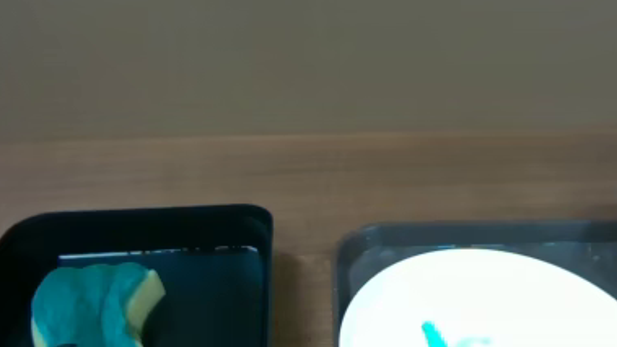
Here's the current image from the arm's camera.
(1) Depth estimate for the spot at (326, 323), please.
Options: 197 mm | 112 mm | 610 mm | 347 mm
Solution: 347 mm
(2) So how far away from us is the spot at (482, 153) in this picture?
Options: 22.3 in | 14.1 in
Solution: 22.3 in
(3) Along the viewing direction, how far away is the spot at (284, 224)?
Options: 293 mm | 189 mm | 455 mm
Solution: 455 mm
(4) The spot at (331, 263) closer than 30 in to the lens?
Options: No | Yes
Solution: Yes
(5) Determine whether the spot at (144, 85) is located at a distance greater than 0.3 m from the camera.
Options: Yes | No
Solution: Yes
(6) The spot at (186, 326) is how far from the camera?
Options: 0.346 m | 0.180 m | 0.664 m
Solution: 0.346 m
